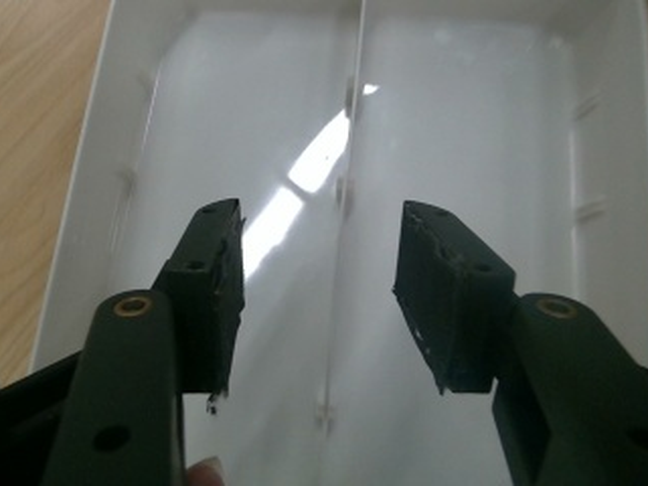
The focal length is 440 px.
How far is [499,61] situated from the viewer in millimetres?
173

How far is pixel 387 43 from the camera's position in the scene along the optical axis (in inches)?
6.89

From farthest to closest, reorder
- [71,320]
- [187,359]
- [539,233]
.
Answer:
[539,233], [71,320], [187,359]

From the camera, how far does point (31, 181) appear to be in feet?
0.539

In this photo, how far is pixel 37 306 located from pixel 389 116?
149 millimetres

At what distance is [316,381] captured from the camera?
14.9 centimetres

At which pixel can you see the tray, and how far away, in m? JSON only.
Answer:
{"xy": [472, 122], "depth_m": 0.168}

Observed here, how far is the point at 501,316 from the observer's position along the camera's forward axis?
7.9cm

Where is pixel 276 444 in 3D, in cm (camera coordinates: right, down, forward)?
(-1.6, 6.7, 14.4)

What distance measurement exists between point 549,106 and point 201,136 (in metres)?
0.132

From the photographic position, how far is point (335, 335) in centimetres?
15.2

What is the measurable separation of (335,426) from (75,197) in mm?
111

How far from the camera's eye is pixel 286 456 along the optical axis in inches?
5.65

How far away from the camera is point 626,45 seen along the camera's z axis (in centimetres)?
17.3

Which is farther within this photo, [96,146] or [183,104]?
[183,104]

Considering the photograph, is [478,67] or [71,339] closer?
[71,339]

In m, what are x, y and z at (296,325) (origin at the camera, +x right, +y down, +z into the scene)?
(-0.010, 0.028, 0.153)

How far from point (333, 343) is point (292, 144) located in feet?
0.245
